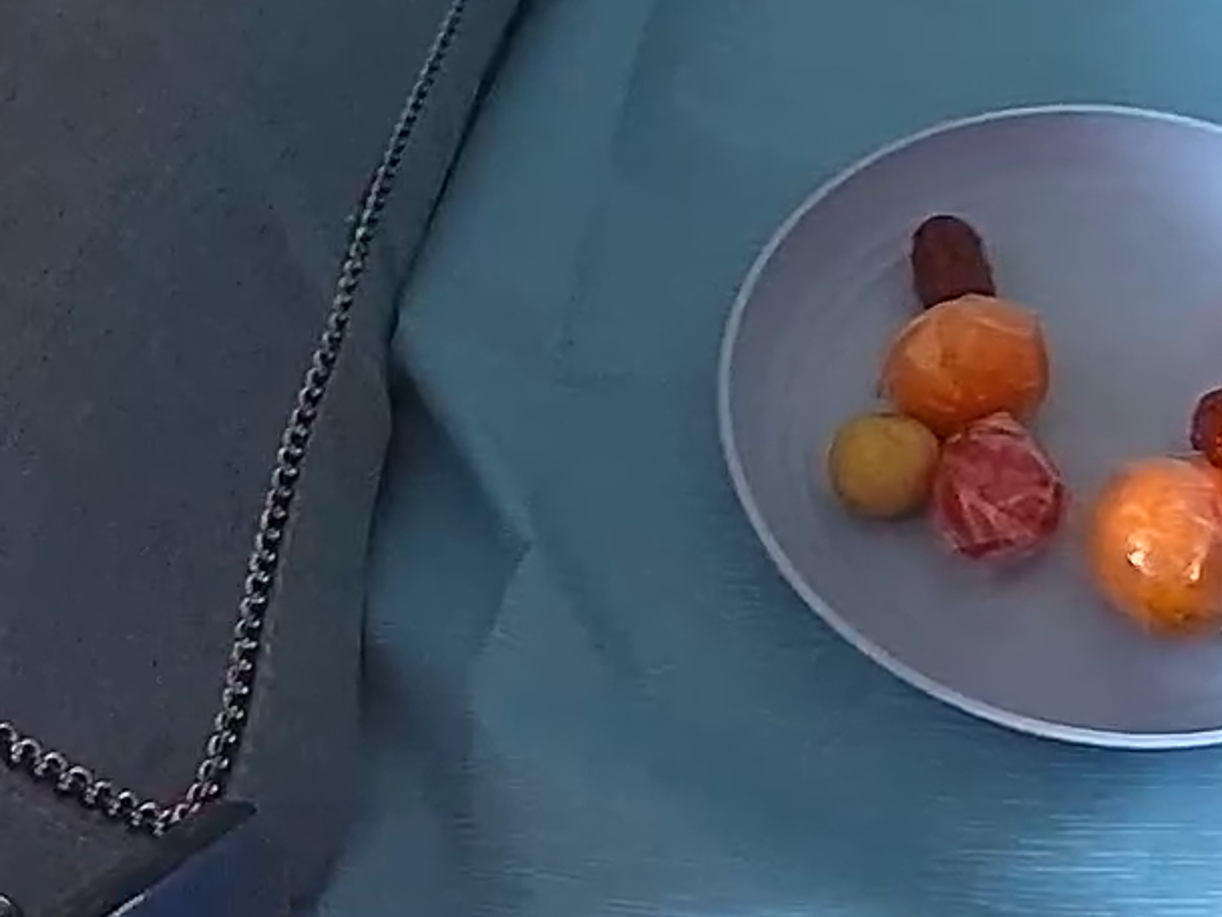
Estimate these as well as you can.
If a gripper is opened to exactly fit the small golden-brown round fruit seen at (963, 362) and then used on the pale plate seen at (1130, 226), would the opening be too narrow or too wide?
Answer:
too narrow
If air were blown at the small golden-brown round fruit seen at (963, 362) from the photo's middle outward, which way would the small golden-brown round fruit seen at (963, 362) be pushed, left or right?
Answer:
right
Nudging the pale plate seen at (1130, 226) so it sits nearer the image's vertical centre line means moving it which way, right or left?
Answer:
left
